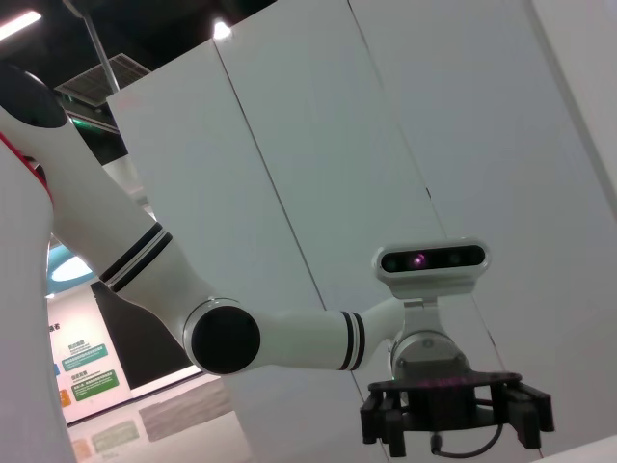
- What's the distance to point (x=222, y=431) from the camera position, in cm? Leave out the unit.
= 423.4
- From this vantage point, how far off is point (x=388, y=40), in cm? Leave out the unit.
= 135.6
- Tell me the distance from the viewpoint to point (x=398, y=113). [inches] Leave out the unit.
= 53.8
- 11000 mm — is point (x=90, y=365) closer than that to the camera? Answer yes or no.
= Yes
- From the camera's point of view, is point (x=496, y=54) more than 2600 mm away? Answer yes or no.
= No
